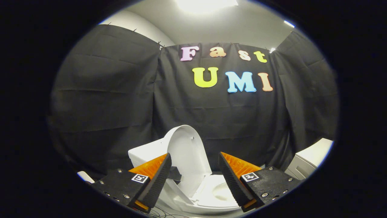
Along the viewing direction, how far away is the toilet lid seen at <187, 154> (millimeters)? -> 408 millimeters
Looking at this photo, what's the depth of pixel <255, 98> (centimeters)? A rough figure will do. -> 93 centimeters
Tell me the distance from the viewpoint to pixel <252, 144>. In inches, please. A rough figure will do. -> 37 inches
